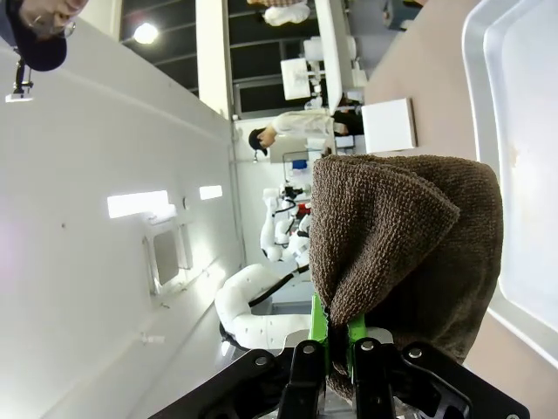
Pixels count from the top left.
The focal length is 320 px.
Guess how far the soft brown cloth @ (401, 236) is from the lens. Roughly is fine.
Depth: 11 centimetres.
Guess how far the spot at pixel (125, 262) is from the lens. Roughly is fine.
Depth: 236 centimetres.
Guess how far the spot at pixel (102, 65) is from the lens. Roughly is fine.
Depth: 213 centimetres.
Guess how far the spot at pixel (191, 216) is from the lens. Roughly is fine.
Depth: 384 centimetres.
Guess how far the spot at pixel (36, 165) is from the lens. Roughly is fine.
Depth: 149 centimetres.
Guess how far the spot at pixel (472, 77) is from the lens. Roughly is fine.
Depth: 30 centimetres.
